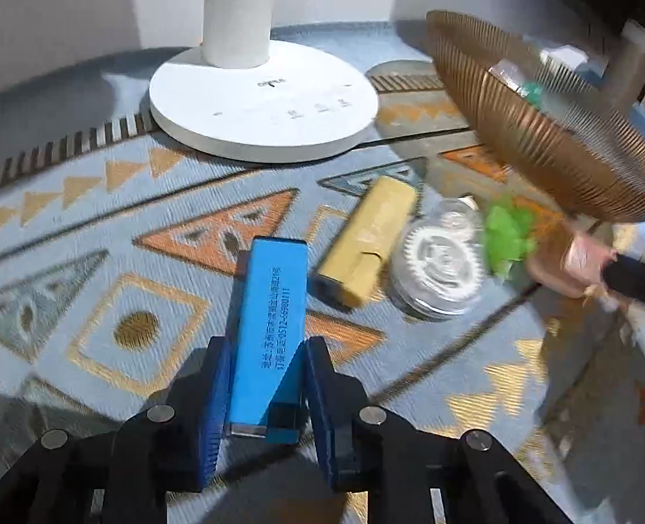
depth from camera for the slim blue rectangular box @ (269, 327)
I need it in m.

0.123 m

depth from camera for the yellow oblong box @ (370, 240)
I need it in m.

0.157 m

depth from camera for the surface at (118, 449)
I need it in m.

0.059 m

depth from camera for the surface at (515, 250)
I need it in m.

0.180 m

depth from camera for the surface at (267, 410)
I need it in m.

0.107 m

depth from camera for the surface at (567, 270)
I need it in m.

0.163 m

